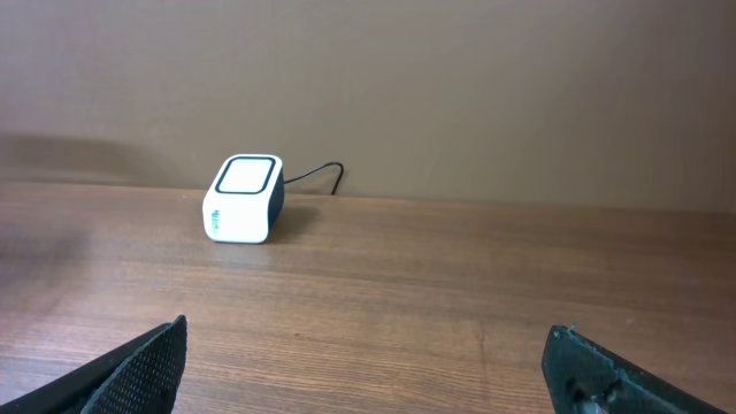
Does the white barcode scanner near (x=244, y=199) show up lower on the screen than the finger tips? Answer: No.
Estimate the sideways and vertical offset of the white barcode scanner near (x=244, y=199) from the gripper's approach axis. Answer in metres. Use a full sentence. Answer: To center the white barcode scanner near (x=244, y=199) on the tool axis, the gripper moves 0.159 metres left and 0.123 metres down.
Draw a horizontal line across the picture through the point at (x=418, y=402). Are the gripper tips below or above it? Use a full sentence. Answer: In the picture, the gripper tips are above the point at (x=418, y=402).
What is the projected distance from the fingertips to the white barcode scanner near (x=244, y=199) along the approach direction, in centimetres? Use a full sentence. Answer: Only counting the approach direction, the white barcode scanner near (x=244, y=199) is forward of the fingertip plane by 37.2 centimetres.
